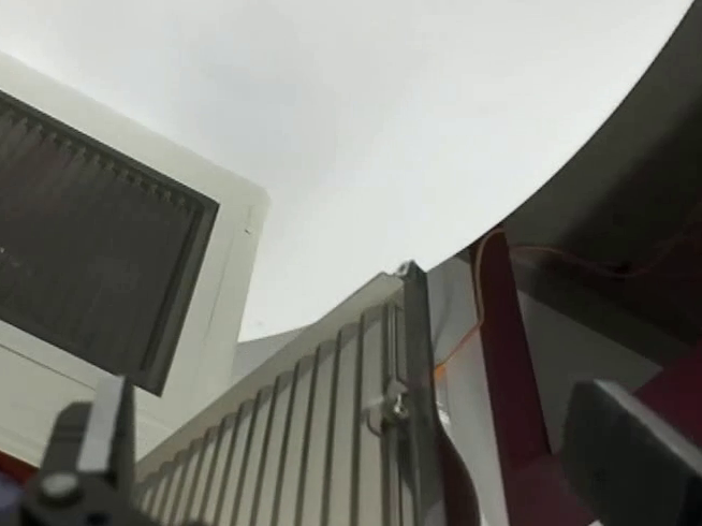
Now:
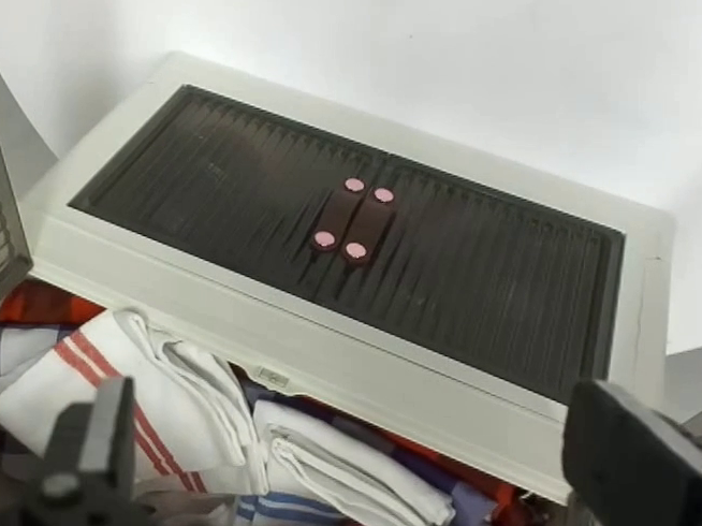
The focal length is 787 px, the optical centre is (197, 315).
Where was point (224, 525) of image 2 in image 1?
out of view
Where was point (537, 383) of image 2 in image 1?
[99, 355]
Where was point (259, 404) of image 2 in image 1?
out of view
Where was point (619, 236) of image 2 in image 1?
[213, 205]
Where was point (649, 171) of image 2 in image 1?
[249, 142]
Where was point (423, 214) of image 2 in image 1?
[8, 153]
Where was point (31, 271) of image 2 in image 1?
out of view
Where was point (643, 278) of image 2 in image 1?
[231, 251]
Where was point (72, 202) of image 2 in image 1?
out of view
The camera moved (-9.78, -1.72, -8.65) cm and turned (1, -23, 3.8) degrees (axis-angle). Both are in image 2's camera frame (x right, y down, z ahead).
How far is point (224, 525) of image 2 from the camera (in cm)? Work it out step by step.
Same point in image 1: out of view, so can't triangulate
Depth ≈ 60.3 cm
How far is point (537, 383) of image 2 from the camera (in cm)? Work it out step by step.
Same point in image 1: (99, 355)
Lens distortion: small
Corrected for the turn = (99, 355) rotated by (-1, 23, -3.8) degrees = (425, 366)
Shift in x = 425 - 537 = -112 px
Pixels from centre = 425 - 197 = 228 px
Depth = (focal length × move right - pixels from centre × move ahead) / shift = (787 × (-9.78) - 228 × (-8.65)) / (-112) = (-7696.86 - (-1972.2)) / (-112) = -5724.66 / (-112) = 51.1 cm
